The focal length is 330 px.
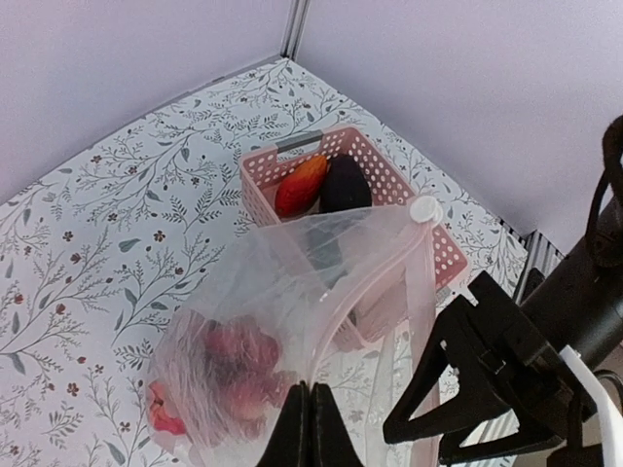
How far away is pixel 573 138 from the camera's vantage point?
0.462 m

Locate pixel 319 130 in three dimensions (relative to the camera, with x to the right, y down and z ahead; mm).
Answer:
(17, -148, 484)

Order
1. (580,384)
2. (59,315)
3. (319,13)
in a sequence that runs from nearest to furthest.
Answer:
(580,384) < (59,315) < (319,13)

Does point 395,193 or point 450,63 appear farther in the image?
point 450,63

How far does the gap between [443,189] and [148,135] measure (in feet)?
1.819

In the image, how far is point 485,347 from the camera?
0.423 ft

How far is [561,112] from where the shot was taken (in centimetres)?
45.3

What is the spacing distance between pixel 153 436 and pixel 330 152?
1.566ft

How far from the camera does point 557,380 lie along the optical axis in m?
0.108

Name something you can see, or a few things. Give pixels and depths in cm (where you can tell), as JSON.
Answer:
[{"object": "red-orange pepper", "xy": [302, 185], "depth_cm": 47.1}, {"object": "bag", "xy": [263, 331]}, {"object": "dark eggplant", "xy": [343, 182], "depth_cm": 47.2}, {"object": "pink basket", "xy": [409, 199]}]

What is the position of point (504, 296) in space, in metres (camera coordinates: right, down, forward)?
(0.090, 0.031, 0.133)

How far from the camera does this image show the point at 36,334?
0.312 meters

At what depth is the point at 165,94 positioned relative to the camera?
0.565 metres

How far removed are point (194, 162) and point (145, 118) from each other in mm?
151

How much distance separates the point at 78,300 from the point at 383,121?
0.691 meters

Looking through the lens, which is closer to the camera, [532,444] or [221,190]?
[532,444]

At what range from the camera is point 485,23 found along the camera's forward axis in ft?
1.482

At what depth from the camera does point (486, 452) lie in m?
0.147
